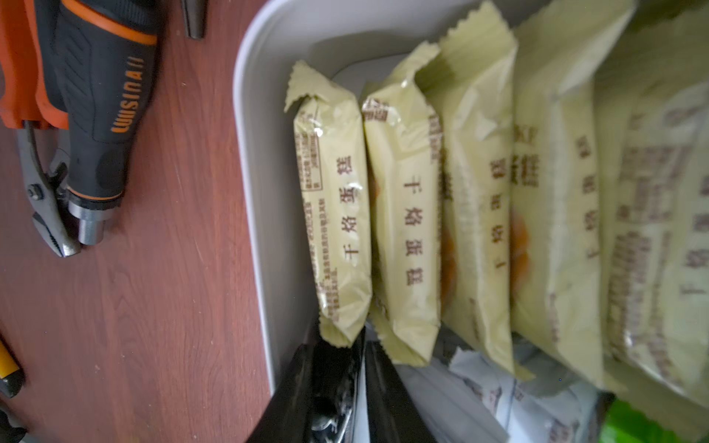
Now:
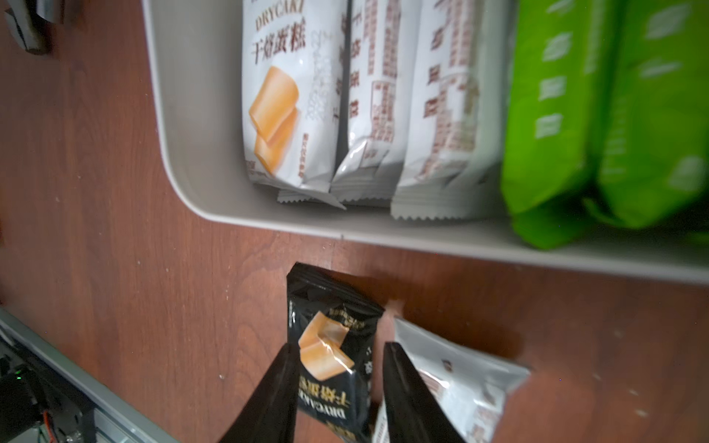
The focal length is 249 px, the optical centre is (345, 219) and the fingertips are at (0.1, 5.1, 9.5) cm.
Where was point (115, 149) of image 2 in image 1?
[164, 345]
